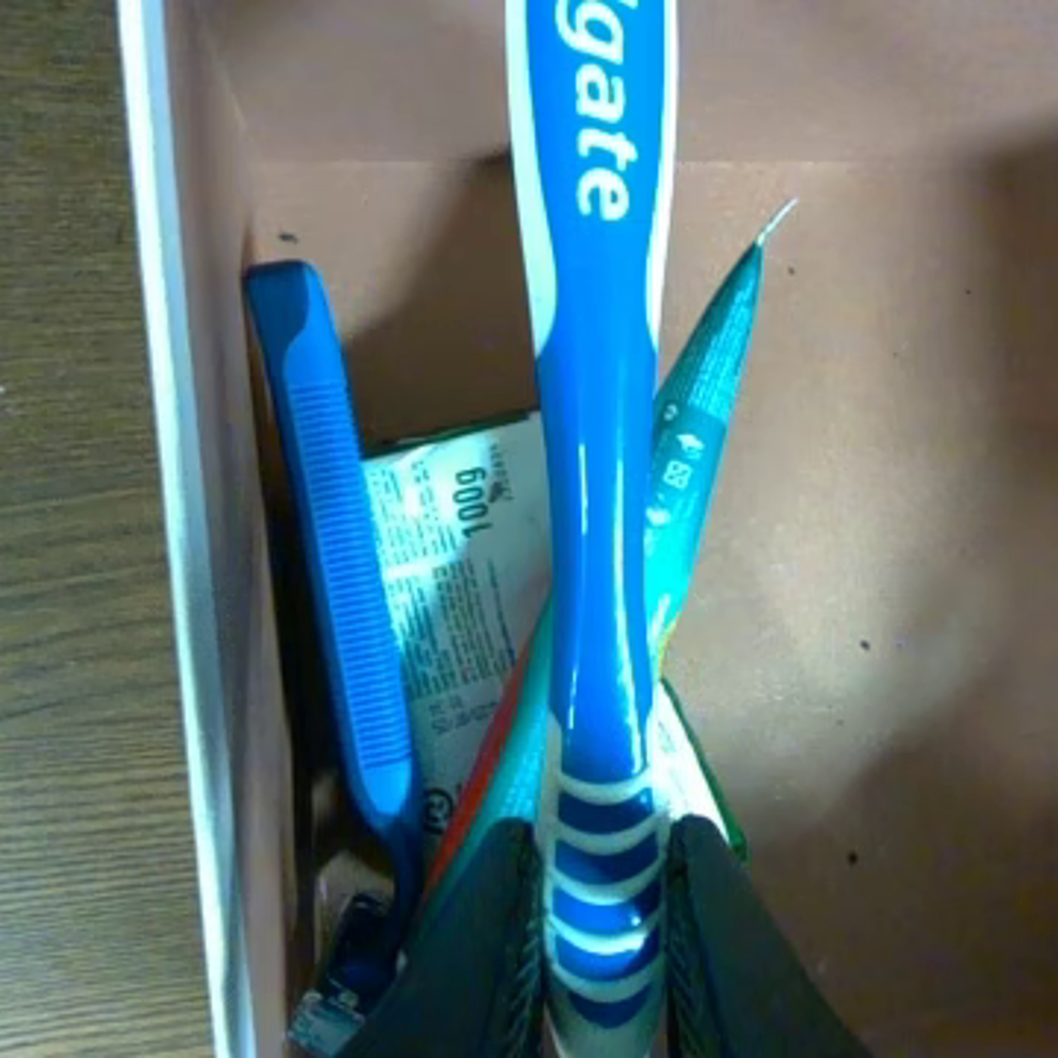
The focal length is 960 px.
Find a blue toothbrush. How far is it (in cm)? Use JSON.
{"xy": [289, 304], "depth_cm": 14.6}
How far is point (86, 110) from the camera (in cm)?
16.8
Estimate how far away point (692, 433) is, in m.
0.143
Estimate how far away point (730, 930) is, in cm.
7.0
